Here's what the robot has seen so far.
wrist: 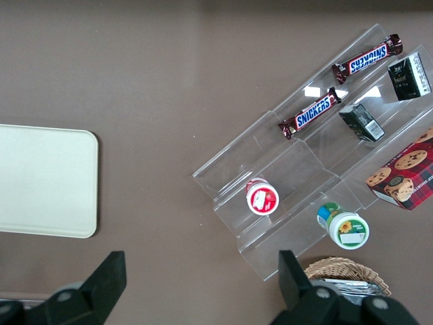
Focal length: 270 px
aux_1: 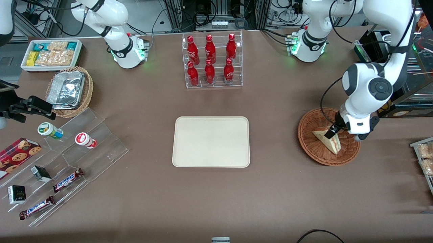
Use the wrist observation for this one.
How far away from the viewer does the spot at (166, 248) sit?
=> 0.644 metres.
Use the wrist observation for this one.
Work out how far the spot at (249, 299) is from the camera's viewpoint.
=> 0.650 metres.
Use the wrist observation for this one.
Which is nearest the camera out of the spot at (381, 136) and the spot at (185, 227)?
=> The spot at (381, 136).
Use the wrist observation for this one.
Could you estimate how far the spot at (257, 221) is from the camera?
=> 0.576 metres.
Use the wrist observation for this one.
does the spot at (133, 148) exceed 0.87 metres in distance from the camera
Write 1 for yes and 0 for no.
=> 0
